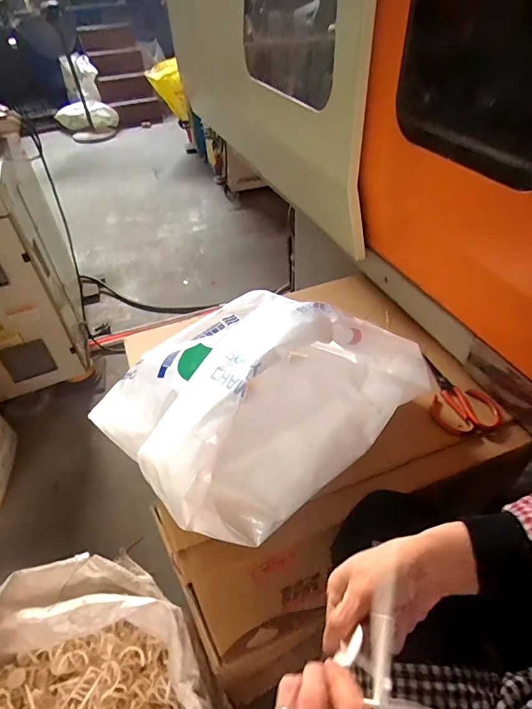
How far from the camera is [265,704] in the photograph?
3.474ft

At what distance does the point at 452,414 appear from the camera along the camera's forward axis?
750mm

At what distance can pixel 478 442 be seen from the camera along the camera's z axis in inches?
27.02

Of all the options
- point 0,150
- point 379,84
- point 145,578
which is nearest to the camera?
point 379,84

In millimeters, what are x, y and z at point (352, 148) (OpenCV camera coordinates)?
(154, -369, 757)

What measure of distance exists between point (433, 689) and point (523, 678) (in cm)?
9.6

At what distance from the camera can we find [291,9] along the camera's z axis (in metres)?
0.70

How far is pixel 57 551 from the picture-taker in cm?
157.6

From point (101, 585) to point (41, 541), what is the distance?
0.79 m

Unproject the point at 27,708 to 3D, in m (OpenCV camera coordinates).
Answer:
(-0.520, 0.773, 0.922)

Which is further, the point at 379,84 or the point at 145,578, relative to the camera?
the point at 145,578

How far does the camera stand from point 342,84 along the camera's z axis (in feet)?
2.30

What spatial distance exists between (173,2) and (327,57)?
2.786 feet

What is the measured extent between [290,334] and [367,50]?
43.2 cm

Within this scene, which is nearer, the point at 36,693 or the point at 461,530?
the point at 461,530

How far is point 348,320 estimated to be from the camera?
60.1cm

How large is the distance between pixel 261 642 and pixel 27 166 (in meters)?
1.51

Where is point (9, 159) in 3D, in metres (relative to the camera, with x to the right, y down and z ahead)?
(-0.748, -0.570, 1.234)

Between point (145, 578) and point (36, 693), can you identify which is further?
point (145, 578)

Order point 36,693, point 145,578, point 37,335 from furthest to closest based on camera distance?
point 37,335 → point 145,578 → point 36,693

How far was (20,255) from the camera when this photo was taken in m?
1.25

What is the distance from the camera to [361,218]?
95.6cm

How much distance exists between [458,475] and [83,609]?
0.76 metres
